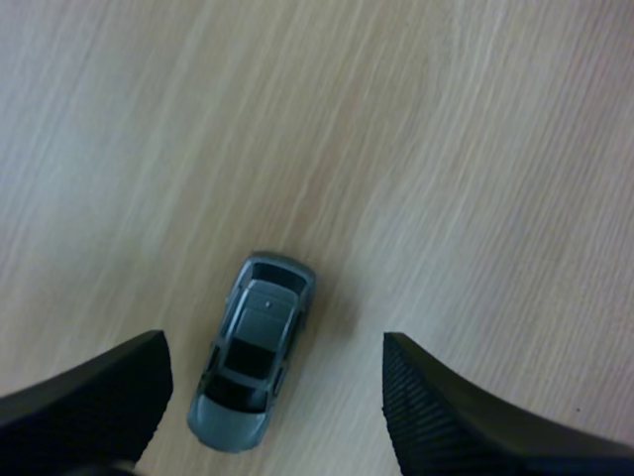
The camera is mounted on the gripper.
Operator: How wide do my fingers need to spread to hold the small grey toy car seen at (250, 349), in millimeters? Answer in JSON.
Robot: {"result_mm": 25}
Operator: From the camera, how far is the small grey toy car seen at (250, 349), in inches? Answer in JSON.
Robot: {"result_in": 4.7}
